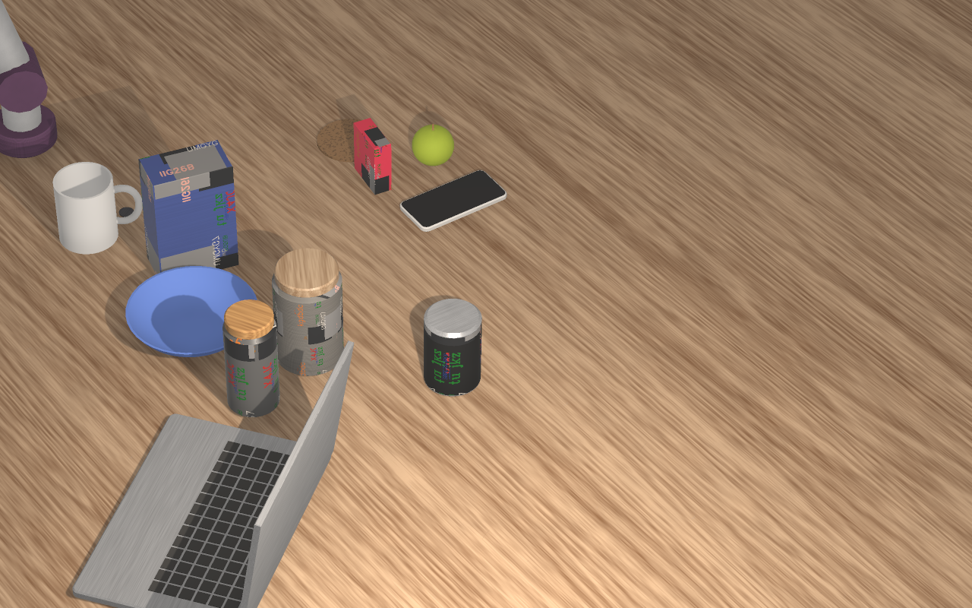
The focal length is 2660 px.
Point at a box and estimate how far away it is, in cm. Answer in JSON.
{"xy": [189, 208], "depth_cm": 350.9}
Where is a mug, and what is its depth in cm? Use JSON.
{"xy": [89, 207], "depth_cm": 356.7}
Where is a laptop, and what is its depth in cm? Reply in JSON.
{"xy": [212, 511], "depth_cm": 324.7}
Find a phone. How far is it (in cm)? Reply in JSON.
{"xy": [452, 201], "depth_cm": 370.5}
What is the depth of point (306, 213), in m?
3.692
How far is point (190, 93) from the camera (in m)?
3.892
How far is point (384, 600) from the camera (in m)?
3.161
